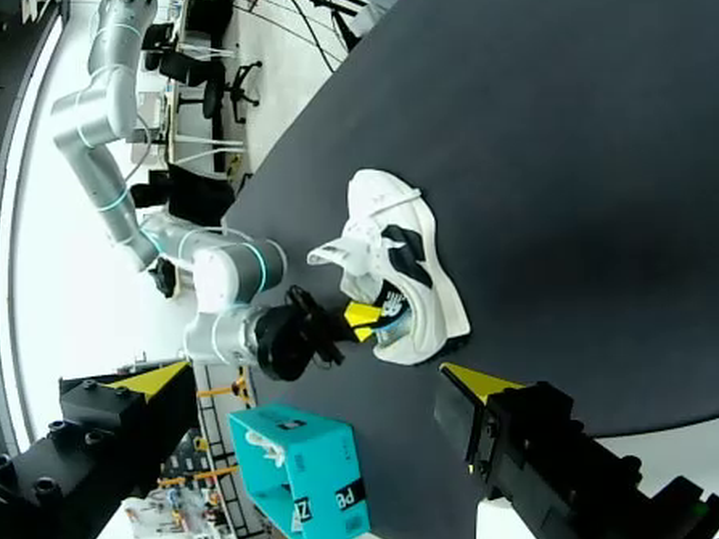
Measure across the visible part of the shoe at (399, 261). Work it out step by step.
Real span ≈ 13.6 cm
Edge pixels: (351, 297), (435, 236)
Span in pixels = sqrt((435 - 351)^2 + (297 - 236)^2) = 104 px
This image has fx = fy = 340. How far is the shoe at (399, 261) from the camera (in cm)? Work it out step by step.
Distance from the camera = focal length * real span / span in pixels = 340 * 13.6 / 104 = 44.5 cm
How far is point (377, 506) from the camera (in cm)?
54.0
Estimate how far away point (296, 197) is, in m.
0.77
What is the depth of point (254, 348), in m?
0.48
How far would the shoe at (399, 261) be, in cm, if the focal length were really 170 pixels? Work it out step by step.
Distance from the camera = focal length * real span / span in pixels = 170 * 13.6 / 104 = 22.2 cm
